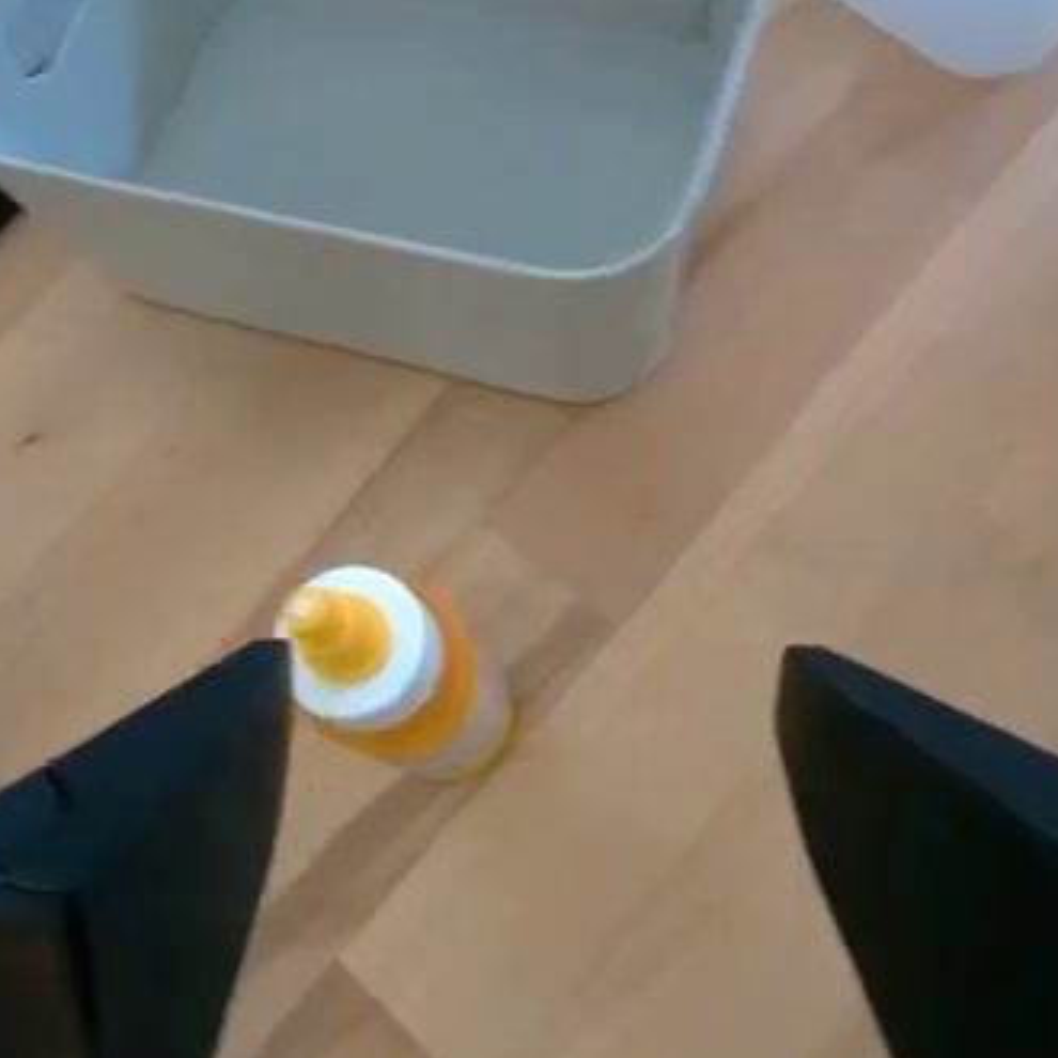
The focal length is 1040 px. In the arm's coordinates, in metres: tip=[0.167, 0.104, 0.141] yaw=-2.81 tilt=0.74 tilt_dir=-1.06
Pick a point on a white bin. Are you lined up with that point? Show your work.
White bin: at (357, 126)
Spot straight below the gripper: (582, 815)
Error right in the image ~ -0.060 m
Error up in the image ~ 0.210 m
Image right, in the arm's axes = (cos(yaw), sin(yaw)) = (cos(-2.81), sin(-2.81)) = (-0.946, -0.326)
Image up, in the arm's axes = (-sin(yaw), cos(yaw)) = (0.326, -0.946)
Move = error right * image right + error up * image up = -0.060 * (-0.946, -0.326) + 0.210 * (0.326, -0.946) = (0.125, -0.179) m
New position = tip + move = (0.167, 0.104) + (0.125, -0.179) = (0.292, -0.075) m
Distance to move = sqrt(0.125**2 + (-0.179)**2) = 0.218 m
Lined up (within 0.02 m)? 0.218 >= 0.02, so no
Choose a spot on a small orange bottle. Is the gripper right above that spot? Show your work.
Small orange bottle: at (402, 694)
Spot straight below the gripper: (582, 815)
Error right in the image ~ -0.026 m
Error up in the image ~ 0.012 m
Image right, in the arm's axes = (cos(yaw), sin(yaw)) = (cos(-2.81), sin(-2.81)) = (-0.946, -0.326)
Image up, in the arm's axes = (-sin(yaw), cos(yaw)) = (0.326, -0.946)
Move = error right * image right + error up * image up = -0.026 * (-0.946, -0.326) + 0.012 * (0.326, -0.946) = (0.029, -0.003) m
New position = tip + move = (0.167, 0.104) + (0.029, -0.003) = (0.196, 0.101) m
Distance to move = sqrt(0.029**2 + (-0.003)**2) = 0.029 m
Lined up (within 0.02 m)? 0.029 >= 0.02, so no
